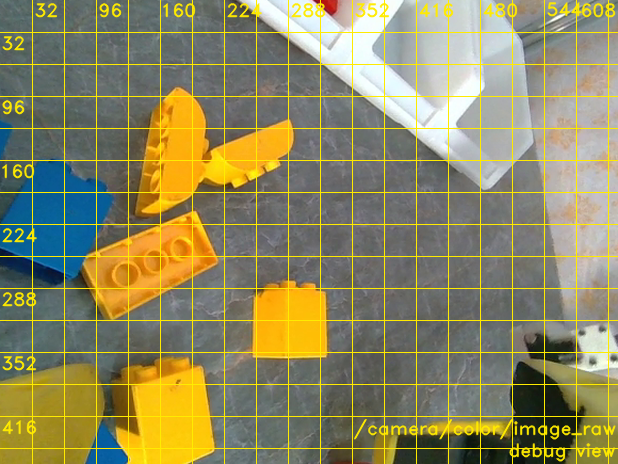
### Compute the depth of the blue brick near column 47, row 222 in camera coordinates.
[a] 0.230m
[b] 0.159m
[b]

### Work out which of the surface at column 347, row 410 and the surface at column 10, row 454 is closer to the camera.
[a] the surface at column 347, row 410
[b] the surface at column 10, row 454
[b]

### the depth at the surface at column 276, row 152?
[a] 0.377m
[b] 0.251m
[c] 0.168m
[b]

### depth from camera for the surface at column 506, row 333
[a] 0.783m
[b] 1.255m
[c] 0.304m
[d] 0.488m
[d]

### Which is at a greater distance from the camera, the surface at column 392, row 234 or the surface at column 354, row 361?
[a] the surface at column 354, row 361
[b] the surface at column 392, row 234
[b]

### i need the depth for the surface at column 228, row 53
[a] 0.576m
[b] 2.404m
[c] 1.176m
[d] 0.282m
[d]

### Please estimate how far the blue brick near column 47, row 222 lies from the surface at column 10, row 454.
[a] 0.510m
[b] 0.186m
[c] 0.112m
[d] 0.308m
[c]

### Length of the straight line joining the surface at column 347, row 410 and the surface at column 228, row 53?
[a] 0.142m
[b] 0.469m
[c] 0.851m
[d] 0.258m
[d]

